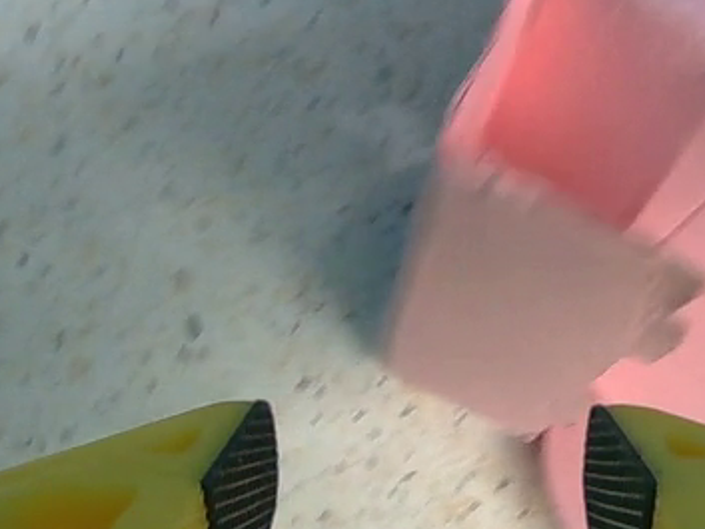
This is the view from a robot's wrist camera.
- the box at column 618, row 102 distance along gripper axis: 0.052 m
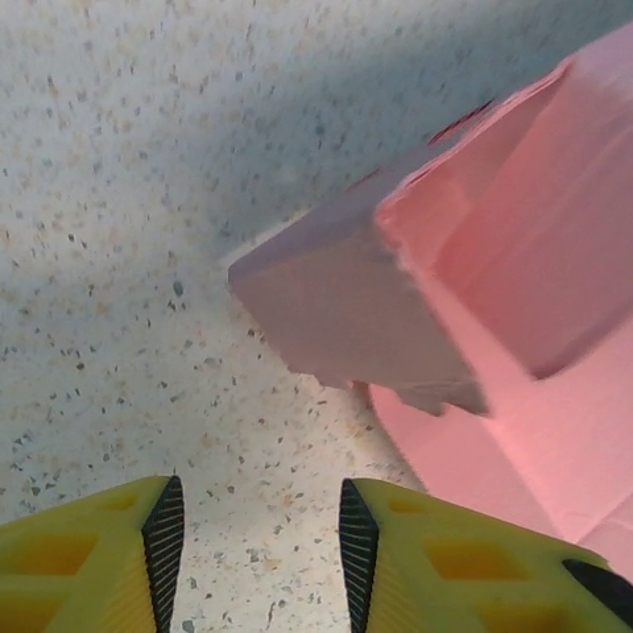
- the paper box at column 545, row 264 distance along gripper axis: 0.028 m
